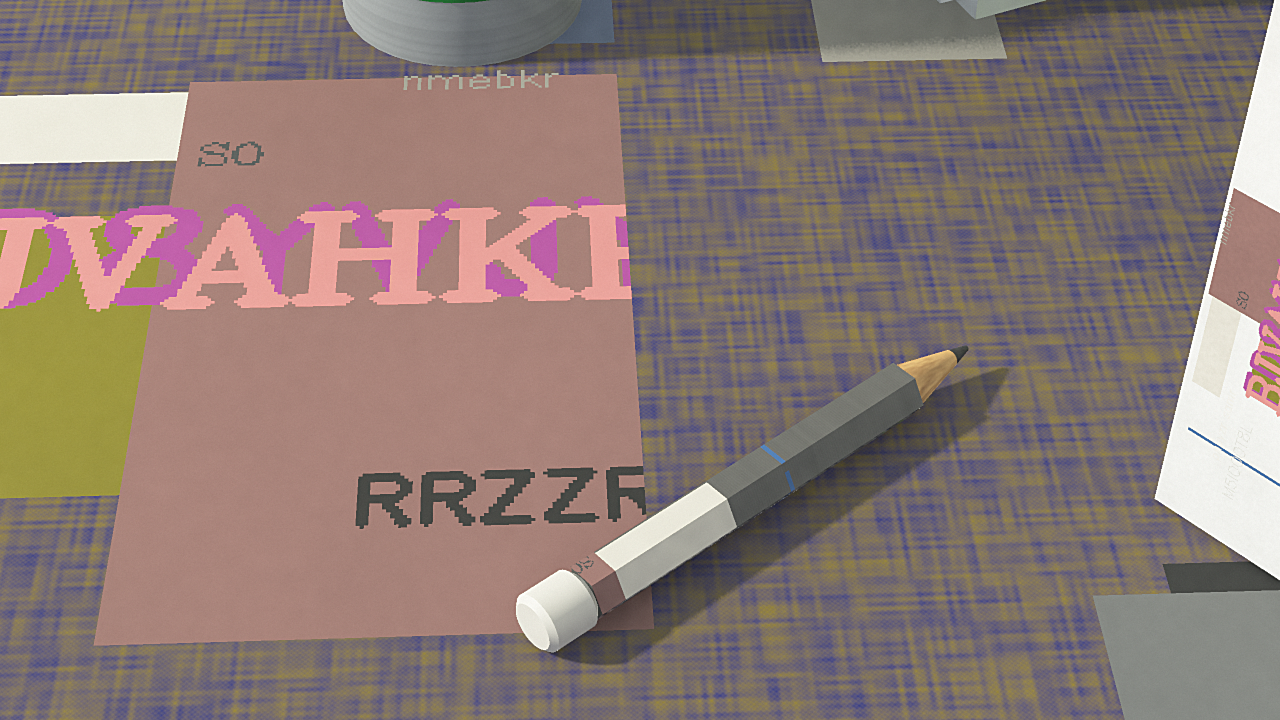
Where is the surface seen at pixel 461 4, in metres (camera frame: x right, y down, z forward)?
(-0.035, -0.069, 0.432)

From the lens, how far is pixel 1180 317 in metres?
0.389

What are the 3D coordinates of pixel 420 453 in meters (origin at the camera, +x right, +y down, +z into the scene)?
(-0.036, 0.015, 0.362)

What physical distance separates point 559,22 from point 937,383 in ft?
0.410

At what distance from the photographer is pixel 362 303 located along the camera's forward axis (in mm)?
389

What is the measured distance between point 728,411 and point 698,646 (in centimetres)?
5.1

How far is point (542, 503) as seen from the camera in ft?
1.163

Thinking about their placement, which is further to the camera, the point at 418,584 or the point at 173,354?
the point at 173,354

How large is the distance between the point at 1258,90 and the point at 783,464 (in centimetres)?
9.4

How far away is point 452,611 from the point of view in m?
0.338

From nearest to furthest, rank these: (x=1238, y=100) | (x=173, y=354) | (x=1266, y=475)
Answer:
(x=1266, y=475)
(x=173, y=354)
(x=1238, y=100)

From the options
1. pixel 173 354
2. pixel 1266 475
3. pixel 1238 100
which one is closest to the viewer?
pixel 1266 475

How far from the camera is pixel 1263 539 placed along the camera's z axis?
1.120 ft

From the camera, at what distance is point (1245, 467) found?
337 millimetres

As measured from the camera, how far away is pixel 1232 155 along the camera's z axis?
1.388 feet

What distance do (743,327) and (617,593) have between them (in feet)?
0.230

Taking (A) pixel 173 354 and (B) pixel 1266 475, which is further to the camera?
(A) pixel 173 354

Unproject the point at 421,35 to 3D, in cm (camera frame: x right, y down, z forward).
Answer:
(-4.3, -6.4, 43.8)

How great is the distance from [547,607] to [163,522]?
6.7cm

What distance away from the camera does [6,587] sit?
34.0 cm

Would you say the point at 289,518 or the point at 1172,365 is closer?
the point at 289,518

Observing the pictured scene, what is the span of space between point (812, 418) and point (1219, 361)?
2.53 inches

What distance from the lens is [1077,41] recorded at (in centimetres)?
45.0
